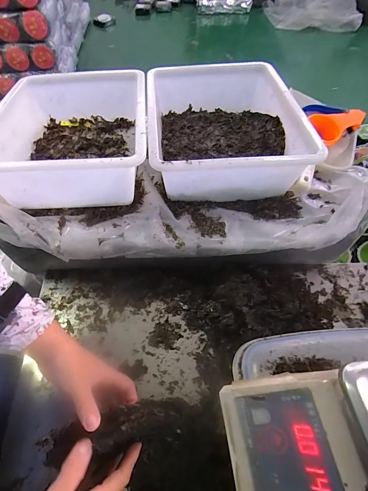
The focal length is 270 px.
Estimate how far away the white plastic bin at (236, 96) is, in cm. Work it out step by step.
Edges: (148, 149), (327, 150)
Actual size ≈ 36.7 cm
Size in pixels = √((327 − 148)² + (150 − 149)²) = 179 px
Depth = focal length × actual size ÷ size in pixels = 270 × 36.7 ÷ 179 = 55.4 cm
